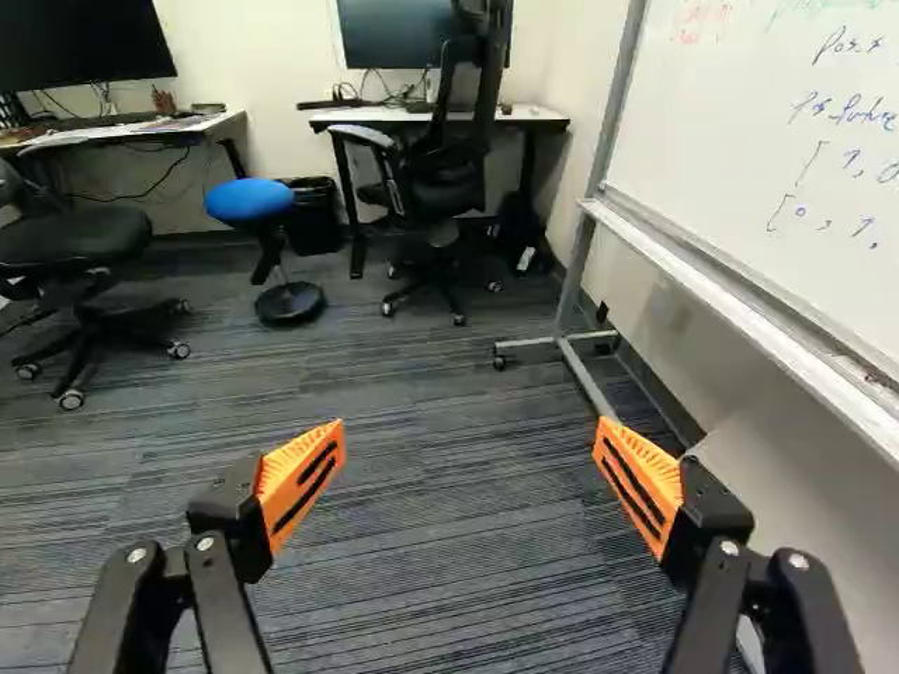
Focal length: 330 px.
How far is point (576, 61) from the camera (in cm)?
157.9
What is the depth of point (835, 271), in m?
0.457
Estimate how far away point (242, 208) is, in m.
1.217
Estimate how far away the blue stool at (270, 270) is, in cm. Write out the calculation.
Actual span ~ 59.8 cm
Endpoints: (243, 180), (286, 323)
Apparent span = sqrt((286 - 243)**2 + (323 - 180)**2) = 149 px
Distance from the camera = focal length * actual span / apparent span = 330 * 59.8 / 149 = 132.4 cm
